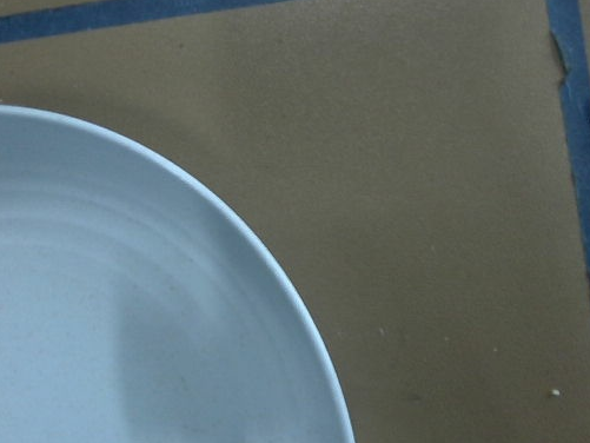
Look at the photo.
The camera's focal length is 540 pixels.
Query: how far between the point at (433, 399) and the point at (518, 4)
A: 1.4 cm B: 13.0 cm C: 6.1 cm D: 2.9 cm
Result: B: 13.0 cm
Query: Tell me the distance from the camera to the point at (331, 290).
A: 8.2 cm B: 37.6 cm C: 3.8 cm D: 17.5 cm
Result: D: 17.5 cm
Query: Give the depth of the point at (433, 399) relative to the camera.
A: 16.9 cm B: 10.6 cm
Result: A: 16.9 cm
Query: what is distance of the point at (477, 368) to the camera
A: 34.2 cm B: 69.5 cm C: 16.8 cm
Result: C: 16.8 cm
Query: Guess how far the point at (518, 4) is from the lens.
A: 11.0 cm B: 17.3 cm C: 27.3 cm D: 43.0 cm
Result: B: 17.3 cm
